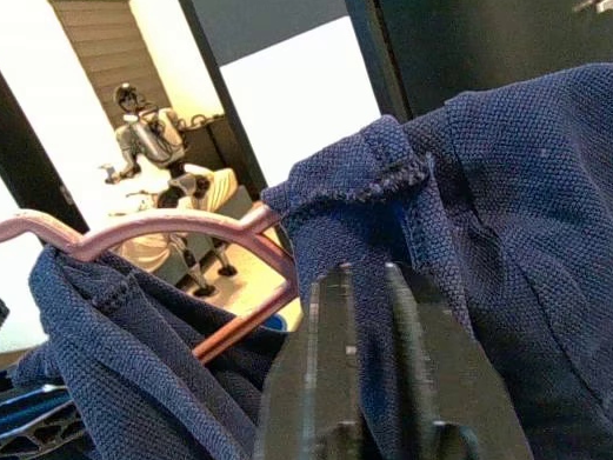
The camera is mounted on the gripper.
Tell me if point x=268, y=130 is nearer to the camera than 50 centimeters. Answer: nope
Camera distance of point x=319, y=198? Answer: 10.6 centimeters
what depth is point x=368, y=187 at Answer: 10.4 centimeters
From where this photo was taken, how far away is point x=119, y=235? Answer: 14.3 centimeters
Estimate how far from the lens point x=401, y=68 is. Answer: 95.0 centimeters
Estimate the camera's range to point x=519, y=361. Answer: 10.4 centimeters
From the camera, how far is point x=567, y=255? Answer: 9.6 centimeters
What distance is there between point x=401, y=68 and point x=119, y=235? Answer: 90.8 centimeters
